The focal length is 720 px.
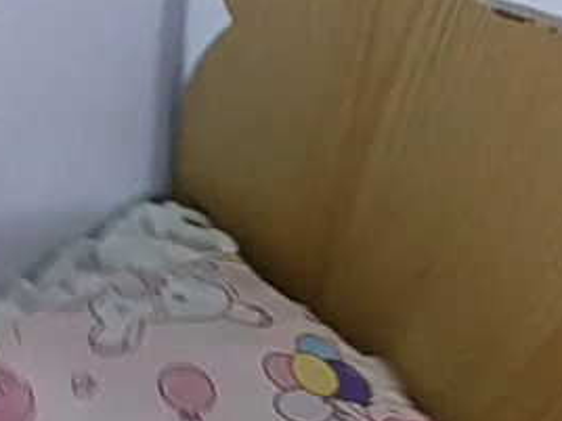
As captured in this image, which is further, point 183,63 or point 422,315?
point 183,63

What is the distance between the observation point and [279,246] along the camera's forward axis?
0.912 feet

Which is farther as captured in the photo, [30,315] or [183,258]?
[183,258]

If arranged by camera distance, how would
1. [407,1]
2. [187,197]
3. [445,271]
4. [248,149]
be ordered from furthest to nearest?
[187,197]
[248,149]
[445,271]
[407,1]

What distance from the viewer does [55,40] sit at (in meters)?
0.232

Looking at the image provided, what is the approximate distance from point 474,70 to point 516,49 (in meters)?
0.014

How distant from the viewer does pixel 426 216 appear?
0.215m

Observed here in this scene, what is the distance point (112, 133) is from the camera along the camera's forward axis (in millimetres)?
280

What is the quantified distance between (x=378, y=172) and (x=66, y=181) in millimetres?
127

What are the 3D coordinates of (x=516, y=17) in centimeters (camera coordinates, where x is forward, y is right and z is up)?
(16.6, 5.7, 4.8)

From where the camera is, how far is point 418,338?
239mm

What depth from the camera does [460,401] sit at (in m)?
0.235

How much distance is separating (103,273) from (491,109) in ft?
0.526

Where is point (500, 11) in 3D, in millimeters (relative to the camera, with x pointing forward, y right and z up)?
(168, 54, 50)

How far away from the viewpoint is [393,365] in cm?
25.5

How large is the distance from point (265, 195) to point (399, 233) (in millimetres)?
64

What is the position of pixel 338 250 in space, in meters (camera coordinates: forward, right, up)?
(0.253, 0.020, -0.014)

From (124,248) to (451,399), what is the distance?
0.141m

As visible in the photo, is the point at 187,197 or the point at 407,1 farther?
the point at 187,197

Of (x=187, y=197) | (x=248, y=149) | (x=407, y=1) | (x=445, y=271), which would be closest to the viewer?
(x=407, y=1)

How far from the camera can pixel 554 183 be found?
0.575ft

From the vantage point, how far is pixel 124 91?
0.888 feet
